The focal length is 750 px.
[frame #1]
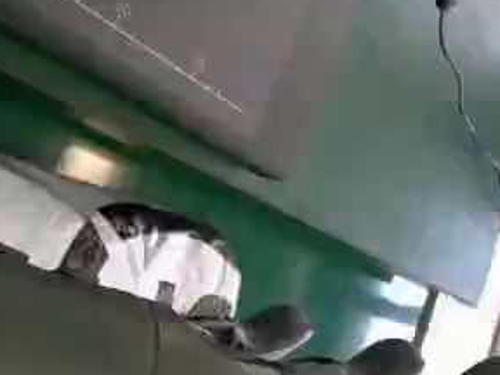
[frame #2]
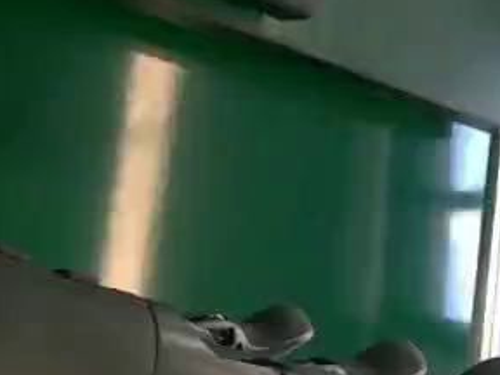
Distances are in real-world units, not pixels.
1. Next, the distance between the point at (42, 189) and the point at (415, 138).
Roughly 34.4 cm
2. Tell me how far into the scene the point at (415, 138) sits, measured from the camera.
Roughly 63.0 cm
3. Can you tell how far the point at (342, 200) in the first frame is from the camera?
Roughly 53.3 cm
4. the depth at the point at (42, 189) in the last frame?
Roughly 38.6 cm
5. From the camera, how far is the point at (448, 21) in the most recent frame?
Roughly 58.7 cm
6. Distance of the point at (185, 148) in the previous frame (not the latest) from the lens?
Roughly 41.3 cm
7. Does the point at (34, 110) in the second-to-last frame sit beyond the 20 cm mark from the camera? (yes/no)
Yes
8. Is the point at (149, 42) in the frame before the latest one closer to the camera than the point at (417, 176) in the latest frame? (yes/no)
Yes
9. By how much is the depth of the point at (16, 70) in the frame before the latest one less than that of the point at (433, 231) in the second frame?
32.0 cm
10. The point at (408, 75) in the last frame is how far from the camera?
Roughly 55.0 cm
